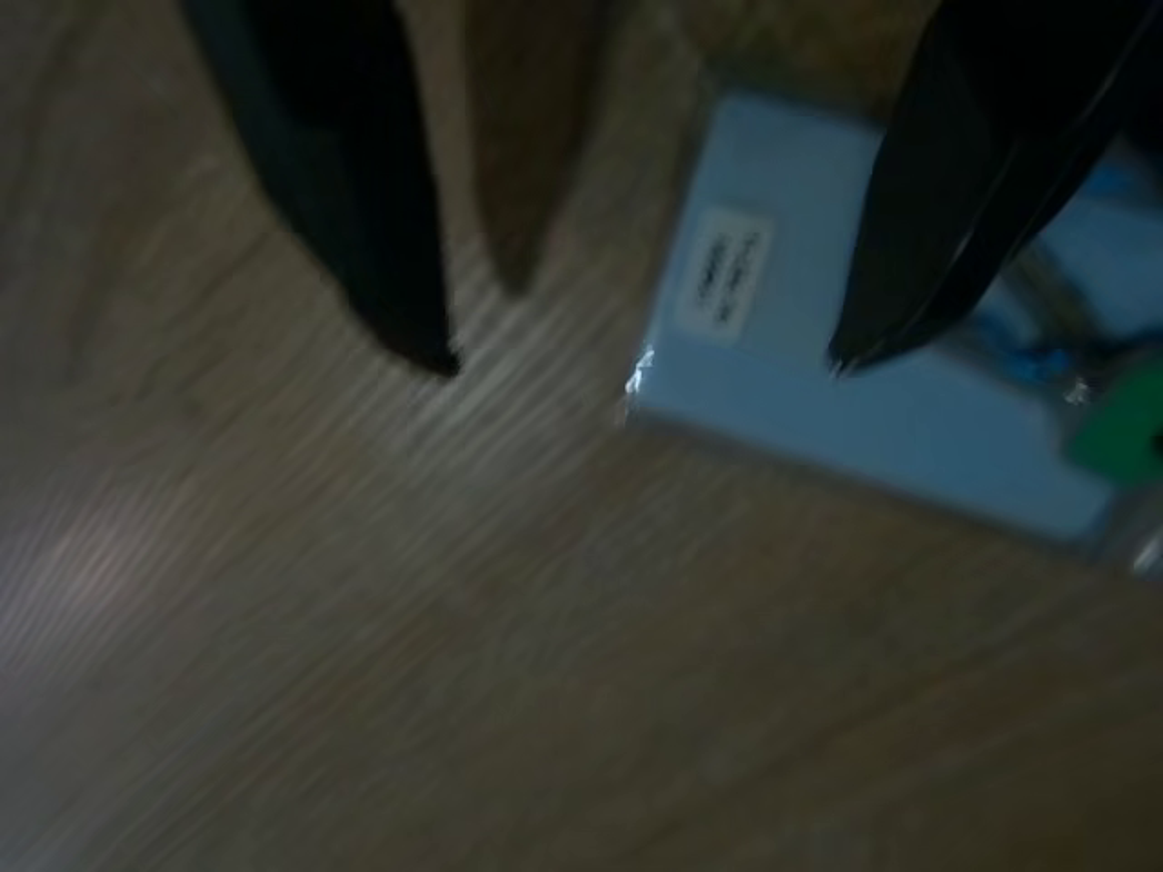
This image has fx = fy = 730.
Check the length of the small tag at (733, 240). Use a full sentence.
Answer: The span of the small tag at (733, 240) along its longest direction is 2.0cm.
Find the true width of the small tag at (733, 240). Use a full sentence.
Answer: The width of the small tag at (733, 240) is 1.2cm.
distance from camera to the small tag at (733, 240)? Use a full sentence.
Answer: The z-distance from the camera to the small tag at (733, 240) is 11.4cm.
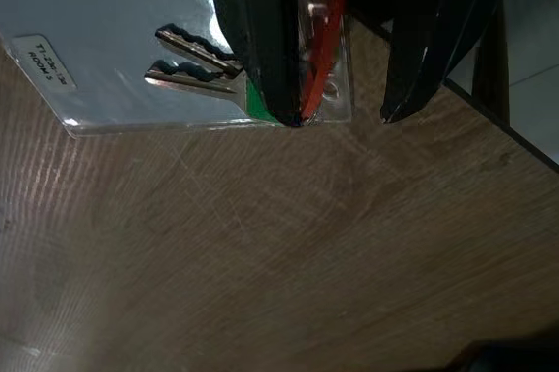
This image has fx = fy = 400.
distance from camera to the small tag at (41, 62)? Use a full sentence.
Answer: The z-distance from the camera to the small tag at (41, 62) is 13.7cm.
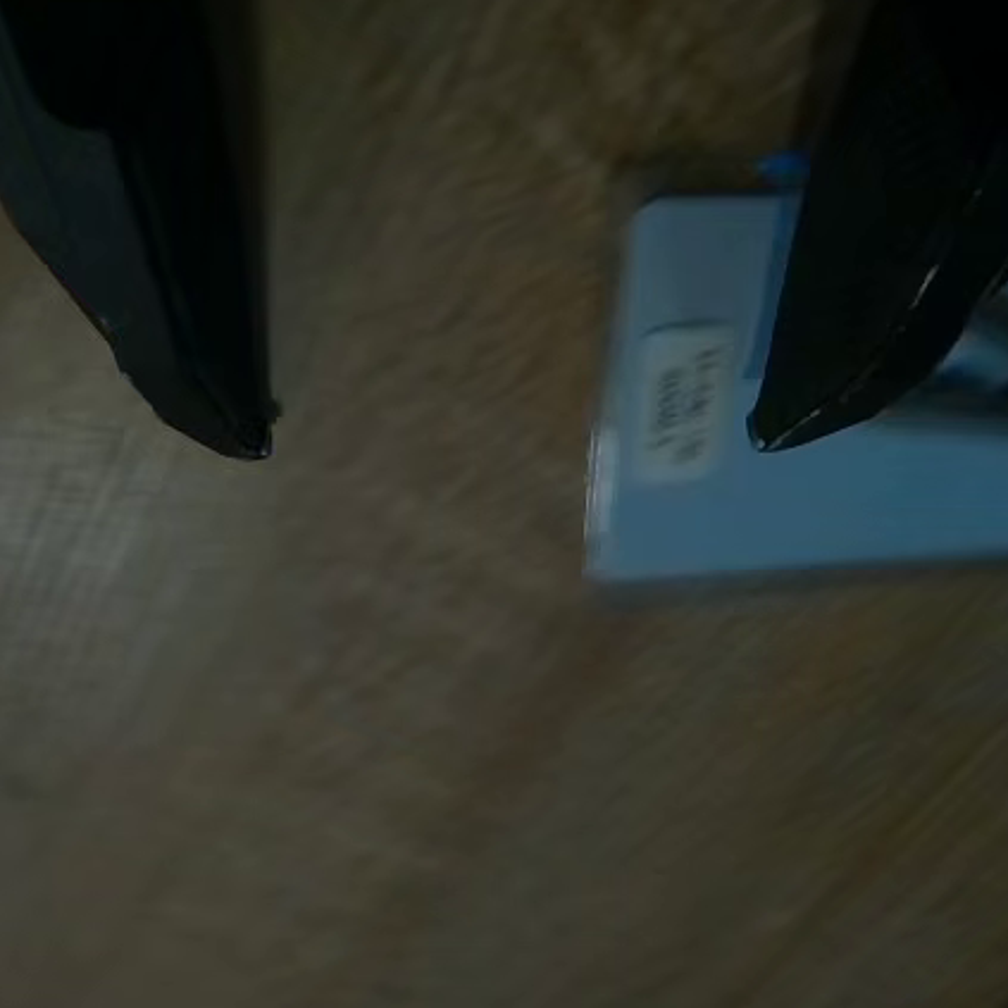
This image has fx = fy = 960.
distance from camera to the small tag at (685, 358)? Use a full sentence.
Answer: The z-distance from the camera to the small tag at (685, 358) is 12.3cm.
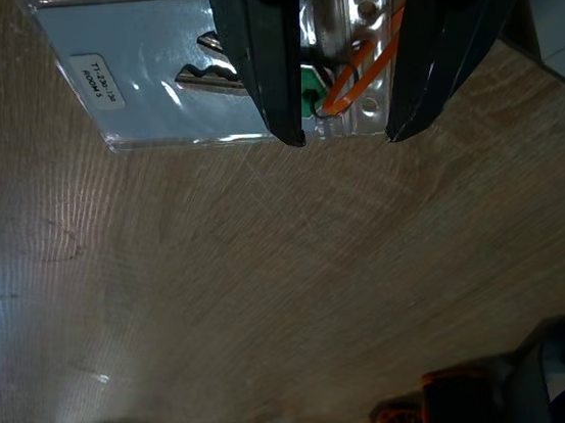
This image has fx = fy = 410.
distance from camera to the small tag at (95, 78)? Use a full sentence.
Answer: The z-distance from the camera to the small tag at (95, 78) is 14.6cm.
